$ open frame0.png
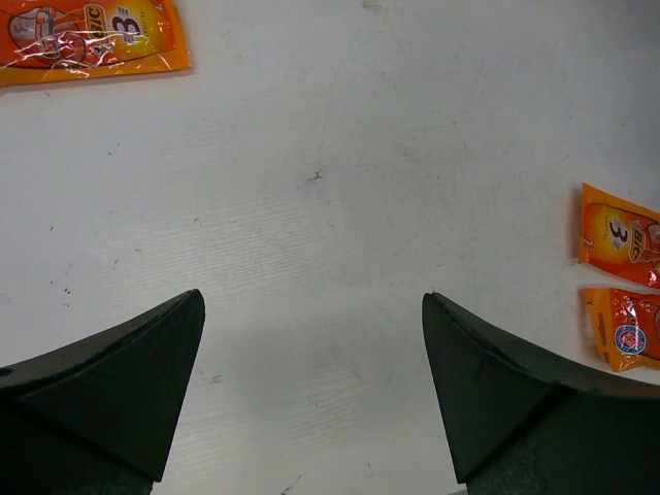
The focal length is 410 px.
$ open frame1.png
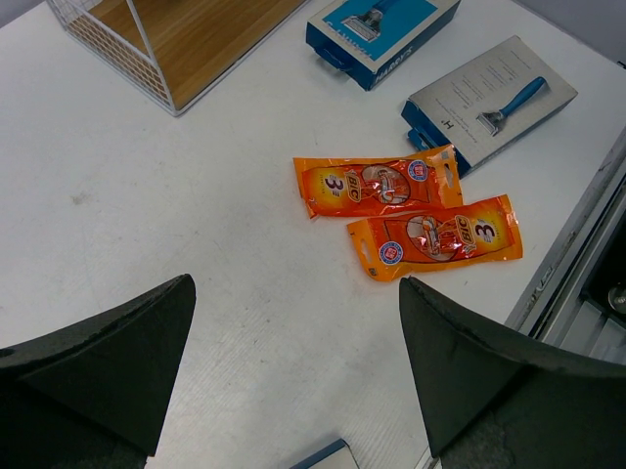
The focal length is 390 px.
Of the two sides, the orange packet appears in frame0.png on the right.
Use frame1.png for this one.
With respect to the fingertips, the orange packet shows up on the right side of the frame.
